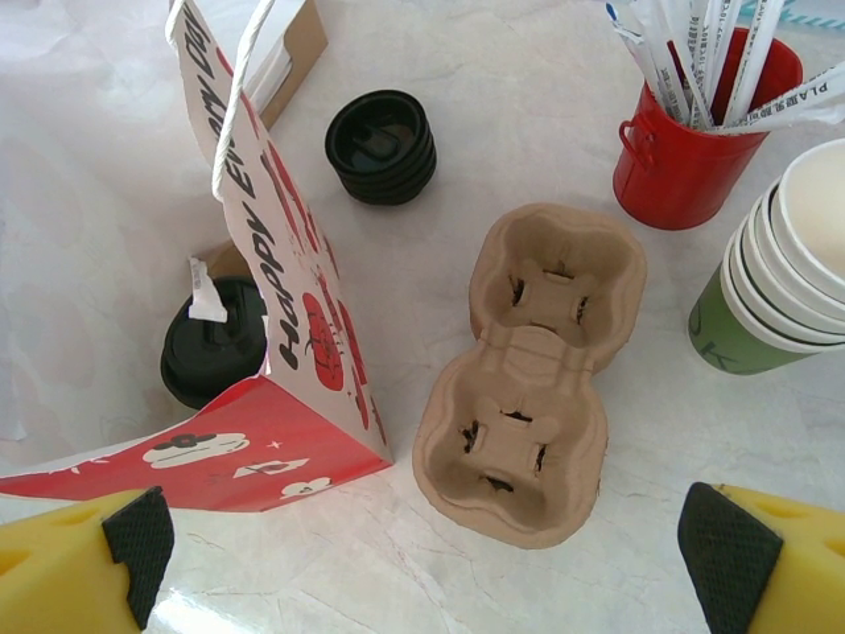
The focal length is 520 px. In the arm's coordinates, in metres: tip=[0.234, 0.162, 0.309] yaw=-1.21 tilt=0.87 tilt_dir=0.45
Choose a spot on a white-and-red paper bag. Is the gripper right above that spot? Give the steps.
White-and-red paper bag: pixel (297, 429)
Where the gripper would land: (468, 535)
Gap right in the picture ≈ -0.066 m
Gap up in the picture ≈ 0.040 m
Picture right, in the arm's axes = (cos(yaw), sin(yaw)) = (cos(-1.21), sin(-1.21)) = (0.353, -0.936)
Picture up, in the arm's axes = (-sin(yaw), cos(yaw)) = (0.936, 0.353)
Move = gap right × picture right + gap up × picture up = -0.066 × (0.353, -0.936) + 0.040 × (0.936, 0.353) = (0.014, 0.076) m
Target = tip + move = (0.234, 0.162) + (0.014, 0.076) = (0.248, 0.238) m
Distance to move = √(0.014² + 0.076²) = 0.077 m
Lined up (within 0.02 m)? 0.077 ≥ 0.02, so no
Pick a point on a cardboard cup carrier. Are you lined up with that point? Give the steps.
Cardboard cup carrier: pixel (511, 439)
Where the gripper would land: (468, 535)
Gap right in the picture ≈ 0.031 m
Gap up in the picture ≈ 0.058 m
Picture right, in the arm's axes = (cos(yaw), sin(yaw)) = (cos(-1.21), sin(-1.21)) = (0.353, -0.936)
Picture up, in the arm's axes = (-sin(yaw), cos(yaw)) = (0.936, 0.353)
Move = gap right × picture right + gap up × picture up = 0.031 × (0.353, -0.936) + 0.058 × (0.936, 0.353) = (0.065, -0.009) m
Target = tip + move = (0.234, 0.162) + (0.065, -0.009) = (0.299, 0.153) m
Distance to move = √(0.065² + (-0.009)²) = 0.066 m
Lined up (within 0.02 m)? 0.066 ≥ 0.02, so no
